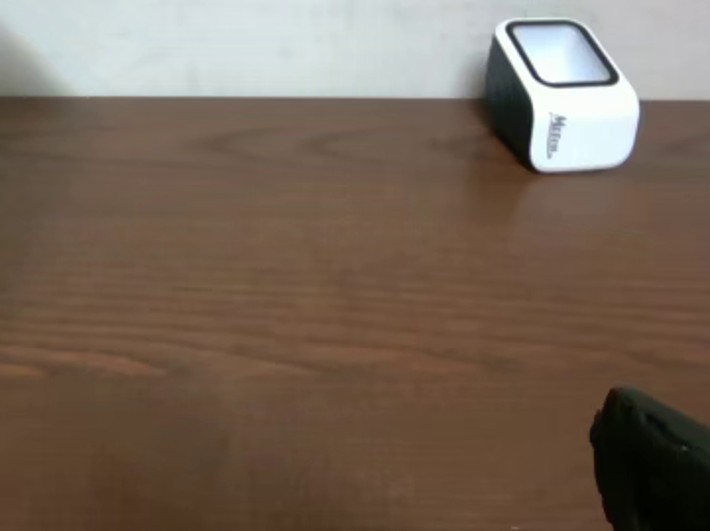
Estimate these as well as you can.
width across the white barcode scanner at (561, 99) (cm) = 11.5
sensor-to-white barcode scanner at (561, 99) distance (cm) = 47.5
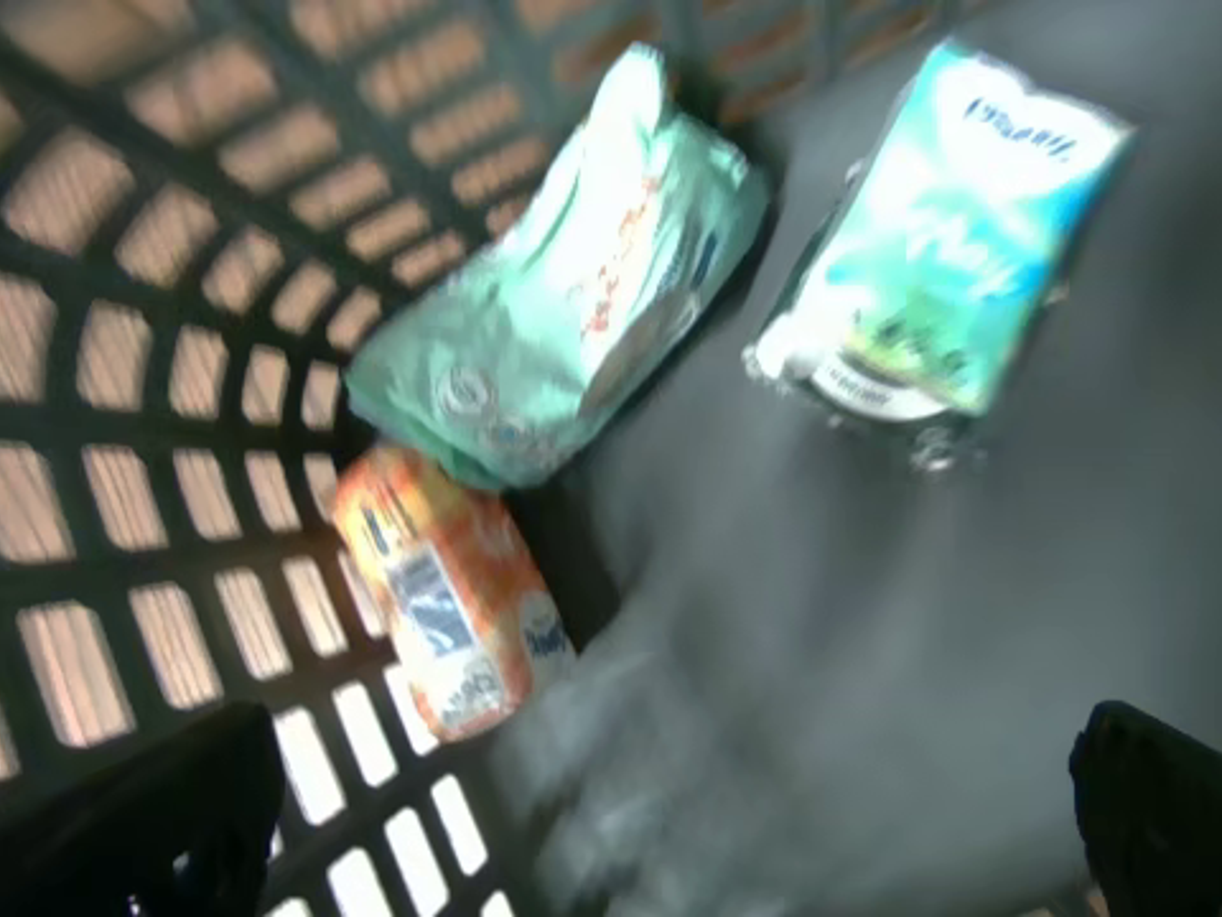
width across the teal packet at (500, 370) (cm) = 5.2
sensor-to-teal packet at (500, 370) distance (cm) = 20.5
